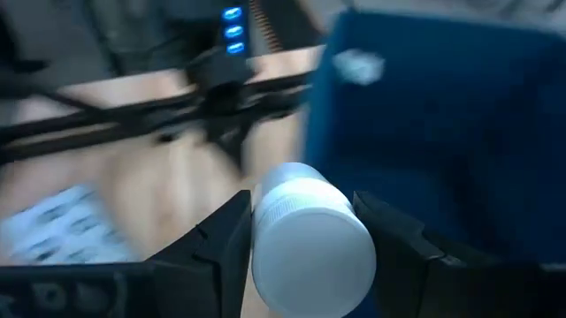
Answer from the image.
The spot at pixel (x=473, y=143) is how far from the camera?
0.431 meters
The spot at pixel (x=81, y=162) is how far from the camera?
0.498 meters
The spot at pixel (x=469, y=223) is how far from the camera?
0.433 meters
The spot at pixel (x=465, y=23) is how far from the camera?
0.305 meters
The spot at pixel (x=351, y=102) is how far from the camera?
0.406 meters
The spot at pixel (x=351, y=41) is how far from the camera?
0.335 meters
